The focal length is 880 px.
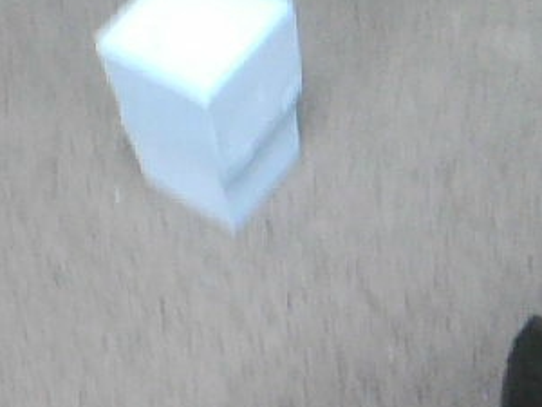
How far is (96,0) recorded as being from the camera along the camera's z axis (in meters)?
0.538

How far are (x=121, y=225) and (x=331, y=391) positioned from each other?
0.139m

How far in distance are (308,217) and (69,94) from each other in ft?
0.523

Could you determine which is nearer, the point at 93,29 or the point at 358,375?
the point at 358,375

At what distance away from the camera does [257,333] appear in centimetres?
41.4

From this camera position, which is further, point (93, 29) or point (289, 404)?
point (93, 29)

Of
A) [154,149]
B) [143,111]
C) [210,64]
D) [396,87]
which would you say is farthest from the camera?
[396,87]

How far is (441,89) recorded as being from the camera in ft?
1.570

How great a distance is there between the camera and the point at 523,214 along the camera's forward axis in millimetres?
434

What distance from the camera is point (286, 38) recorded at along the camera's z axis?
375mm

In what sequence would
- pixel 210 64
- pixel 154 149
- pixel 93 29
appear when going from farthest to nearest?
pixel 93 29
pixel 154 149
pixel 210 64

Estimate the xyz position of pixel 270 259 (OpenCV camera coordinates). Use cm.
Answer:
(0.0, 2.8, 43.4)

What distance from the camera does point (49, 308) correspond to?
431 millimetres

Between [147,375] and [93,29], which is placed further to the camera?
[93,29]

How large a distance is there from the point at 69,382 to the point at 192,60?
164 mm

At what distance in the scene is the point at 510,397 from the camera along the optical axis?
0.376 ft

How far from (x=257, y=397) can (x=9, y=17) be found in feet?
0.941

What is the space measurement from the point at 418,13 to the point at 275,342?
214 mm

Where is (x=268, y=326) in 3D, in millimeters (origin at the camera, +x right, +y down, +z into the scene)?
(-1, 58, 415)

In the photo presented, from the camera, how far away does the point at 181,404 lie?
0.399m

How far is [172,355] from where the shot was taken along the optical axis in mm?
412

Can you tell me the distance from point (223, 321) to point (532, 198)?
163 millimetres

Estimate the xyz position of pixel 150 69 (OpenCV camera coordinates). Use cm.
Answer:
(-4.8, -5.3, 35.2)
